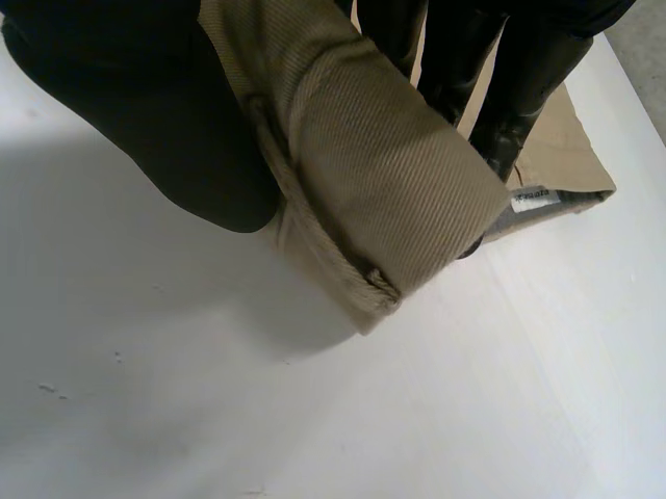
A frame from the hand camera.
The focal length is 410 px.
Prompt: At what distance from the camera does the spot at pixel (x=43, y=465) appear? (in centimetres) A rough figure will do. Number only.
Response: 10

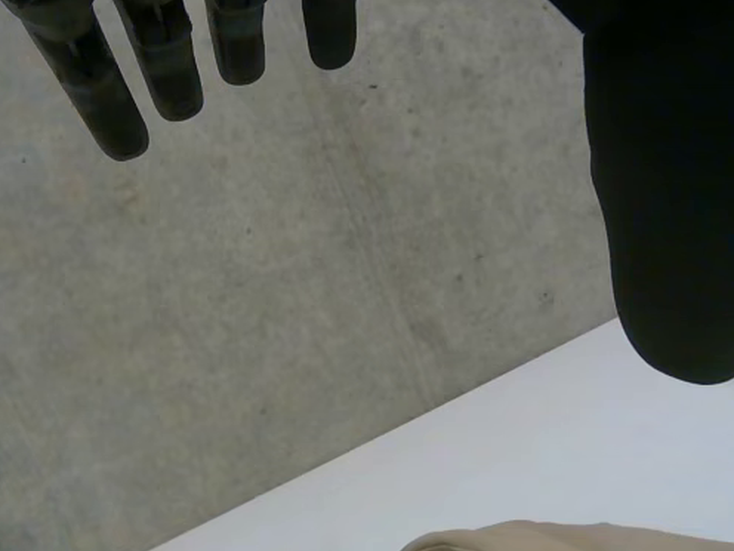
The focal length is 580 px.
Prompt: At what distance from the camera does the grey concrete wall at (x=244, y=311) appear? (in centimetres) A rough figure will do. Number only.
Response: 72

